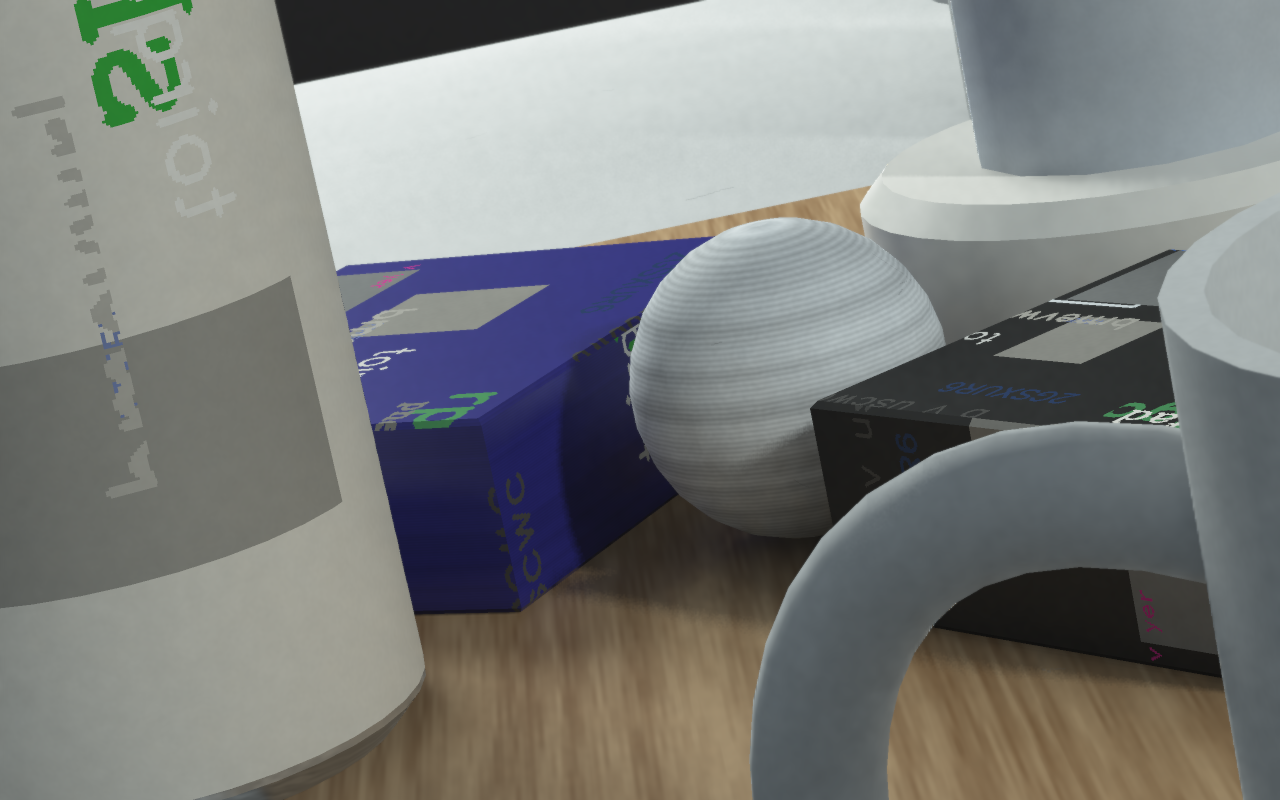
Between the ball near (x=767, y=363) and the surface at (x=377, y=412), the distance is 5.7 centimeters.
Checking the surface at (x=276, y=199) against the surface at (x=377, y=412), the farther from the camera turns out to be the surface at (x=377, y=412).
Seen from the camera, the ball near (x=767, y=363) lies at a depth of 48.3 centimeters.
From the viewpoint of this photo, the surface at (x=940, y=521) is 25.6 centimeters away.
